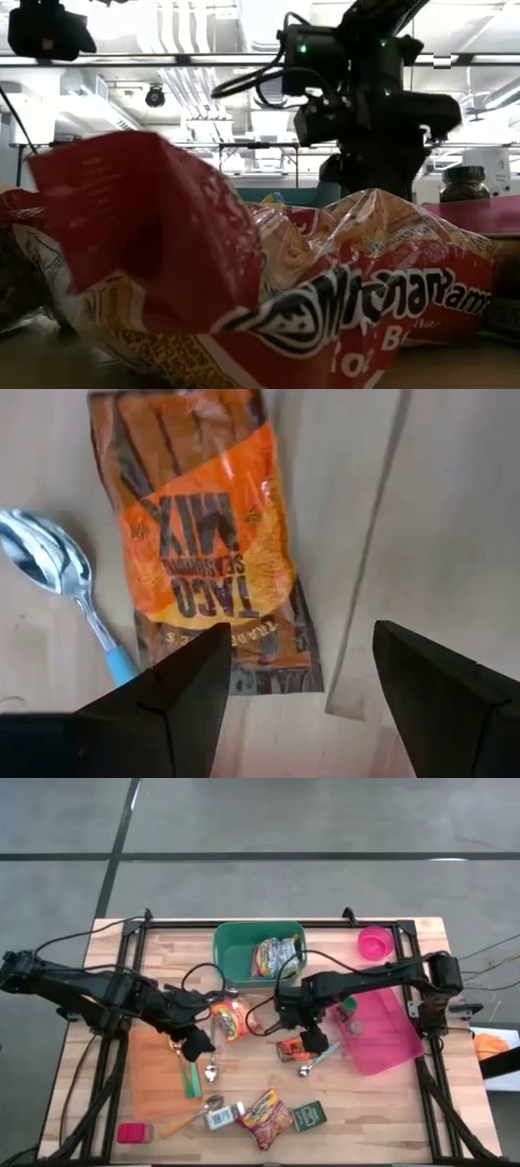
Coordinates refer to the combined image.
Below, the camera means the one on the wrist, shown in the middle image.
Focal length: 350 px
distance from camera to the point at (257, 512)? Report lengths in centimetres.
12.2 cm
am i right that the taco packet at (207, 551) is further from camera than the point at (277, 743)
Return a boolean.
False
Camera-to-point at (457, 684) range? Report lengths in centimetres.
6.9 cm
